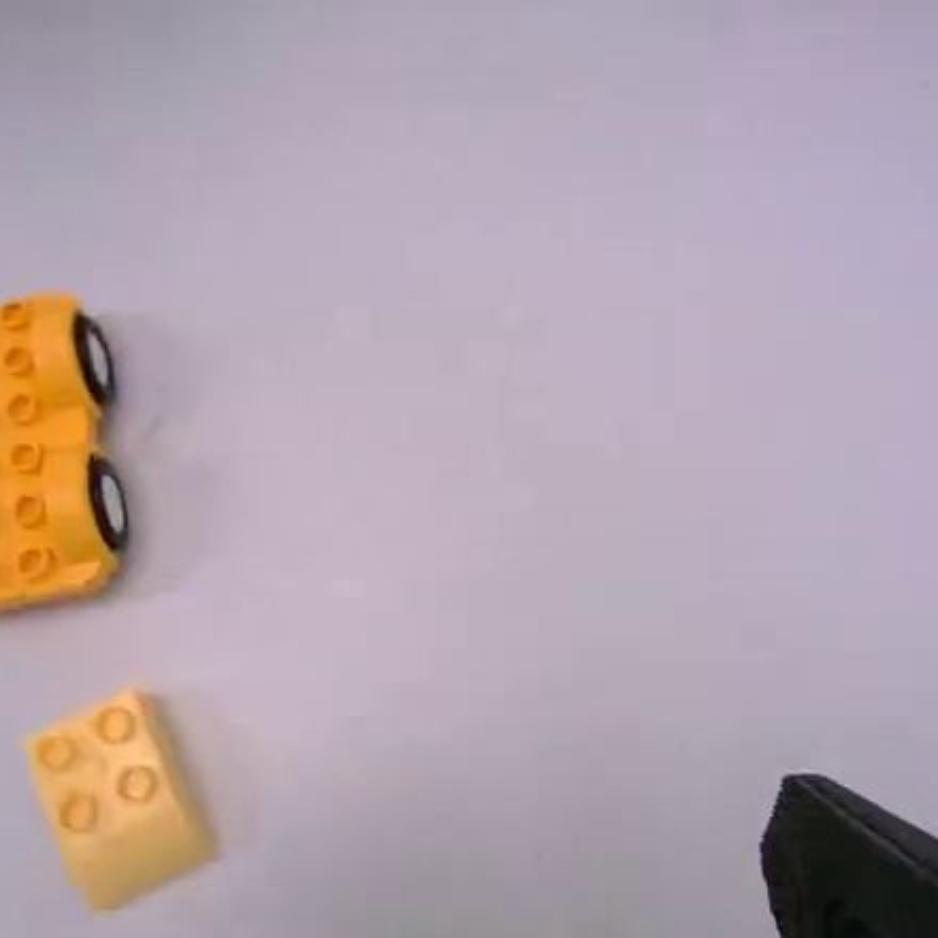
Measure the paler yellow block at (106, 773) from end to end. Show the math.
True span ≈ 4.7 cm
Opposite edges: (82, 713), (151, 885)
Span in pixels = sqrt((151 - 82)^2 + (885 - 713)^2) = 185 px
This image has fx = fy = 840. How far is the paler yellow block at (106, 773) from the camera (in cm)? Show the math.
Distance from the camera = focal length * true span / span in pixels = 840 * 4.7 / 185 = 21.3 cm
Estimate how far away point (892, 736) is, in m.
0.225
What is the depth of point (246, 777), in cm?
23.0
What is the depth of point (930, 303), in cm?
26.4
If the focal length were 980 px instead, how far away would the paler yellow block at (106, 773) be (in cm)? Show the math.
Distance from the camera = focal length * true span / span in pixels = 980 * 4.7 / 185 = 24.9 cm
